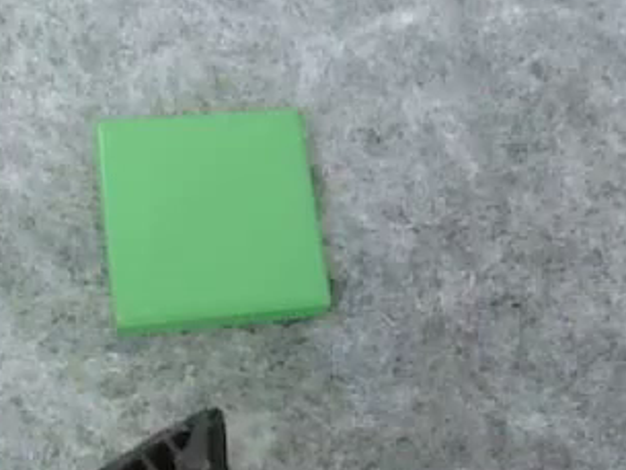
In a top-bottom mirrored copy of this photo, which side shows the green square, left or right?
=> left
If this photo were flipped top to bottom, which half would the green square appear in, left or right?
=> left
